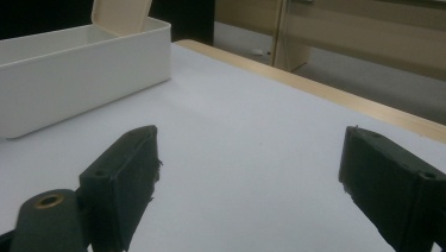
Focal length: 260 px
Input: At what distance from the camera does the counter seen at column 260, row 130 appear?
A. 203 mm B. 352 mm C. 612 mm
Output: B
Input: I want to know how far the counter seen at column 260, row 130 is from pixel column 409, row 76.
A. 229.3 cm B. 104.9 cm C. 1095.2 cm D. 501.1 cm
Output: A
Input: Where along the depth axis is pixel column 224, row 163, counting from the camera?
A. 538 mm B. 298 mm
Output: B
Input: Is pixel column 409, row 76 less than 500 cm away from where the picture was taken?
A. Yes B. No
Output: A
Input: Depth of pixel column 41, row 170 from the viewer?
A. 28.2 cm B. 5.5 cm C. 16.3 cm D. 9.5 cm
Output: A
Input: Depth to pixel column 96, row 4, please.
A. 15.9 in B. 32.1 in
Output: A
